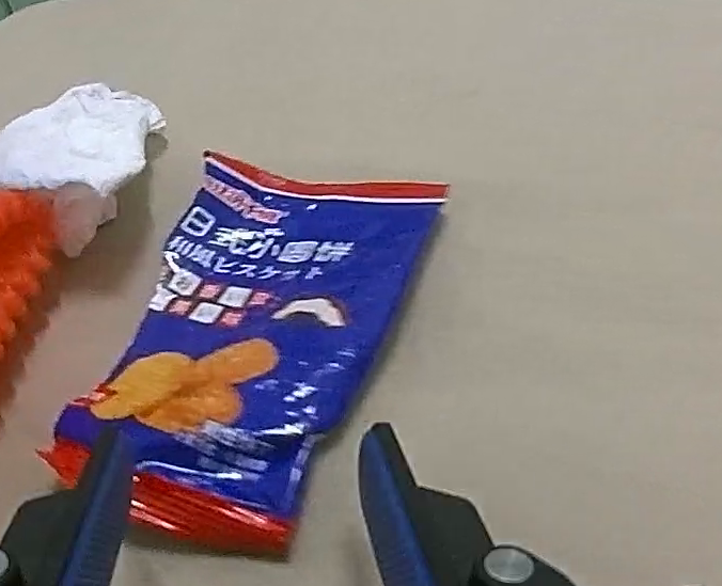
Question: How big is the depth gap between the spot at pixel 55,4 and the spot at pixel 697,196? Use a full sentence.
Answer: The distance from the camera to the spot at pixel 55,4 exceeds that to the spot at pixel 697,196 by 229 mm.

Question: Need to know the nearer one: the spot at pixel 80,114 or the spot at pixel 251,515. Use a full sentence.
Answer: The spot at pixel 80,114 and the spot at pixel 251,515 differ in depth, and the closer of them is the spot at pixel 251,515.

Question: Need depth of the spot at pixel 29,94 from the camera. Use a full sentence.
Answer: The distance from the camera to the spot at pixel 29,94 is 334 mm.

Question: Estimate how far from the lens the spot at pixel 288,393 is. Use a full sentence.
Answer: The range from the camera to the spot at pixel 288,393 is 159 mm.

Question: what is distance of the spot at pixel 111,466 to the camera
Use a full sentence.
Answer: The distance between the lens and the spot at pixel 111,466 is 99 mm.

Question: What's the spatial distance between the spot at pixel 80,114 and the spot at pixel 29,94? Use a full sentence.
Answer: Measured point to point, the spot at pixel 80,114 and the spot at pixel 29,94 are 141 mm apart.

Question: Distance, the spot at pixel 55,4 to the spot at pixel 288,393? Use a full sentence.
Answer: The real-world distance between the spot at pixel 55,4 and the spot at pixel 288,393 is approximately 436 mm.

Question: Please give distance of the spot at pixel 111,466 from the spot at pixel 697,196. Use a full sentence.
Answer: The actual distance between the spot at pixel 111,466 and the spot at pixel 697,196 is close to 206 mm.

